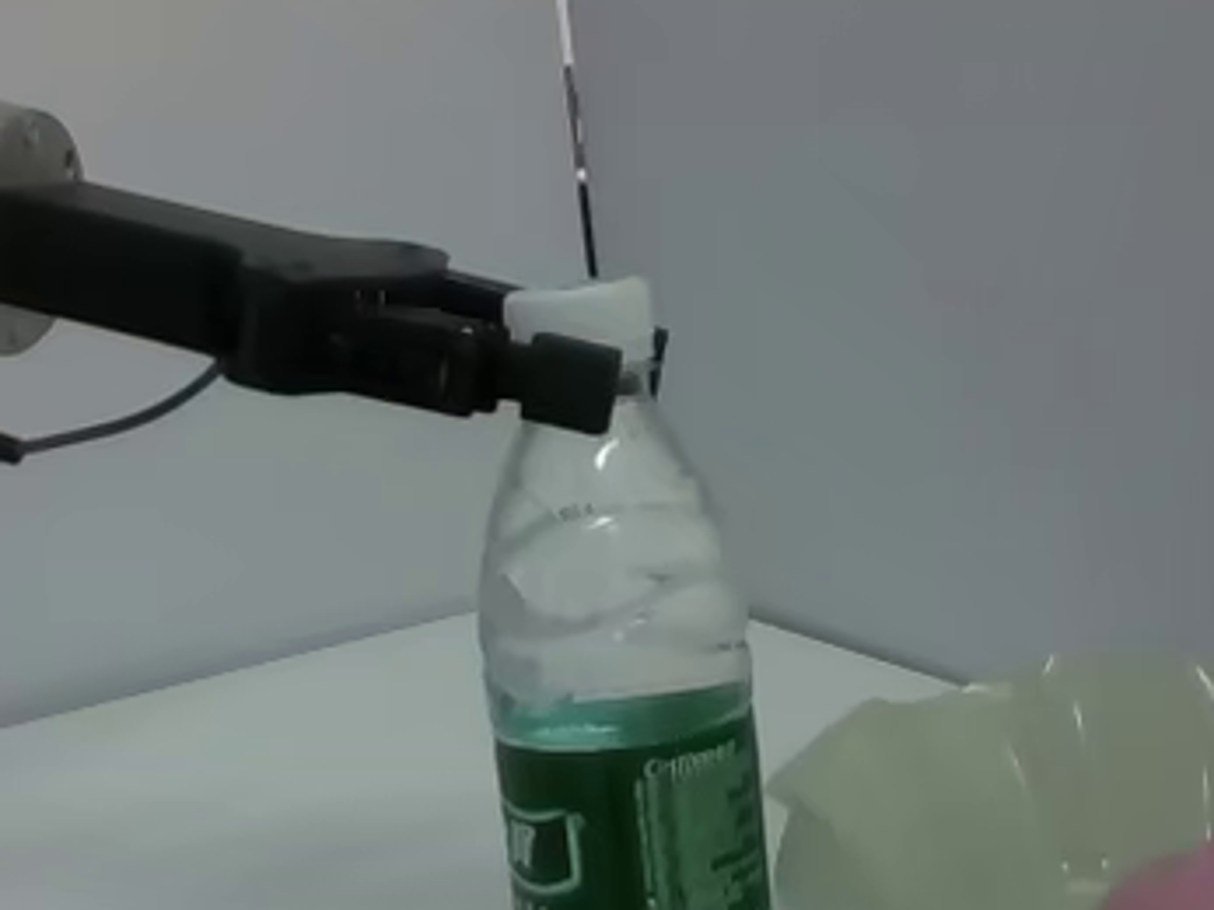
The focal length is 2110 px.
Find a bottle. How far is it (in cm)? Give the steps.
Position in the image: (613, 617)
Endpoints: (490, 716), (748, 694)
Size in the image = √((748 - 490)² + (716 - 694)²) = 259 px
Physical size ≈ 6.1 cm
Distance from the camera = focal length × physical size / size in the image = 2110 × 6.1 / 259 = 49.7 cm
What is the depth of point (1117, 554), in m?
0.667
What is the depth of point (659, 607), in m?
0.474
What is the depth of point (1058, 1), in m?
0.632
